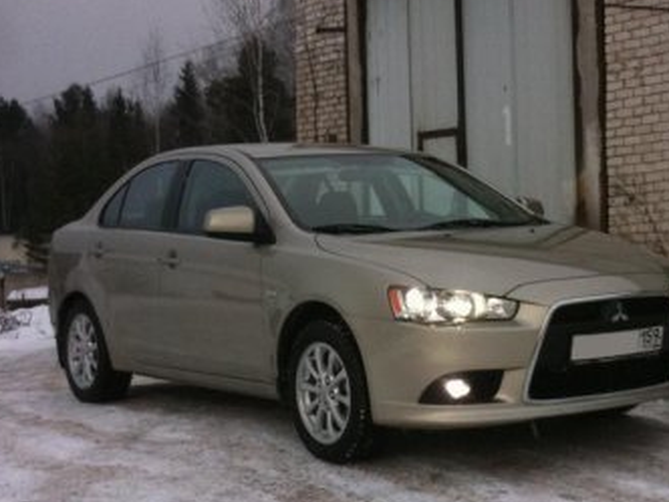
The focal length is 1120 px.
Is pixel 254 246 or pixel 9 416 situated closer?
pixel 254 246

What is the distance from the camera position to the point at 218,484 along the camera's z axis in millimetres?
4967

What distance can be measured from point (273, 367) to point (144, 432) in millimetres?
1126

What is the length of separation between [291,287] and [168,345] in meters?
1.28

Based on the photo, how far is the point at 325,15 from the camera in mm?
15118

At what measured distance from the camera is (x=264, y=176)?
234 inches

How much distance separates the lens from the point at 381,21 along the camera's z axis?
47.3 ft

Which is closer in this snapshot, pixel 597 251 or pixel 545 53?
pixel 597 251

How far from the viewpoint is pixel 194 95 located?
79.9 m

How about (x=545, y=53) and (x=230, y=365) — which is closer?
(x=230, y=365)

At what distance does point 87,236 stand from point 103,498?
2.73 m

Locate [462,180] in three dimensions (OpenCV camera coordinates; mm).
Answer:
(741, -409, 6450)

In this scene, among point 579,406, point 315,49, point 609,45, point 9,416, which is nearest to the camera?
point 579,406

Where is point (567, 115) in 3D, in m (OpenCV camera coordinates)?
(2.51, -1.46, 11.95)

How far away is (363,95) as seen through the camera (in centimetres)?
1485

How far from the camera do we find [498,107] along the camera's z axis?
42.0 ft

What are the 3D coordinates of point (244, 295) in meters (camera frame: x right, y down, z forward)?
(-0.45, 0.22, 5.68)

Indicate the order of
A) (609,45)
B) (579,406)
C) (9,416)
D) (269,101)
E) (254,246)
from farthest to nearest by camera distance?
(269,101), (609,45), (9,416), (254,246), (579,406)

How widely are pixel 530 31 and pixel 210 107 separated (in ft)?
144

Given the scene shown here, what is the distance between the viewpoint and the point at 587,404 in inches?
184

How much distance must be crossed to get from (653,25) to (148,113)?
59266 millimetres

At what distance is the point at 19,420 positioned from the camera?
6.89 meters

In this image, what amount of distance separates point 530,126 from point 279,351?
7.60 meters
